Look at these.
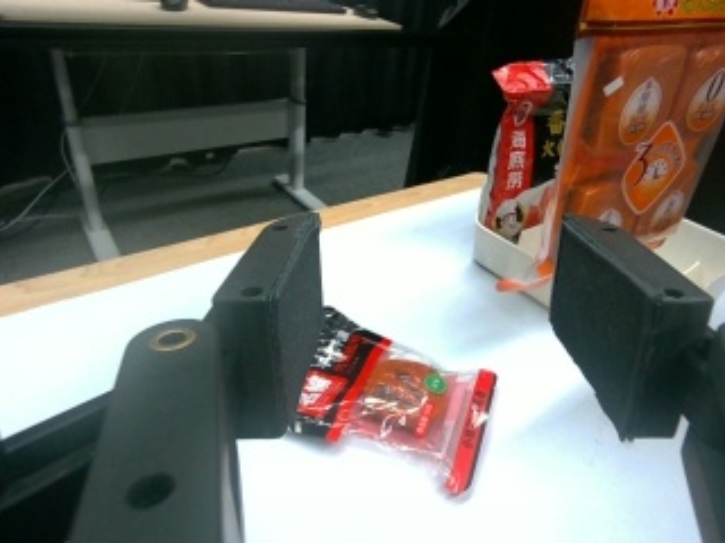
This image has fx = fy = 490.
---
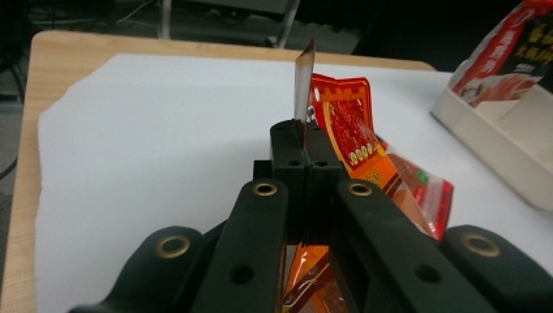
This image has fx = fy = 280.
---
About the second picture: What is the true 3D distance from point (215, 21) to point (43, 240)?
82.5 inches.
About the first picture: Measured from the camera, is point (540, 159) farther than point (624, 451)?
Yes.
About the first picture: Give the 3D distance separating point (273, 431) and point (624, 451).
13.5 inches.
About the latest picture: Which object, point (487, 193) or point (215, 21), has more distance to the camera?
Point (215, 21).
